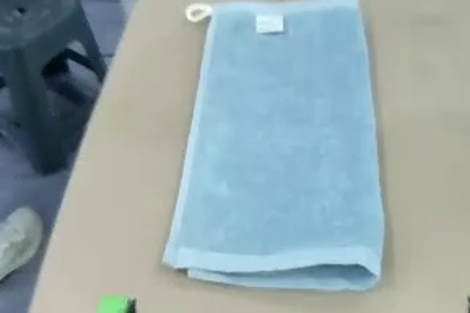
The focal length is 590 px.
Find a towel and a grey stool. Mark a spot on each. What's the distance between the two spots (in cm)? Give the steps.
Towel: at (280, 207), depth ~ 50.6 cm
Grey stool: at (23, 28), depth ~ 130.4 cm
Gap across the image ~ 73.7 cm
Depth gap = 130.4 - 50.6 = 79.8 cm
Distance = sqrt(gap across the image**2 + depth gap**2) = sqrt(73.7**2 + 79.8**2) = 108.6 cm
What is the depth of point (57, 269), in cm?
45.4
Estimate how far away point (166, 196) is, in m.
0.510
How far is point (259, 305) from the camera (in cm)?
45.1
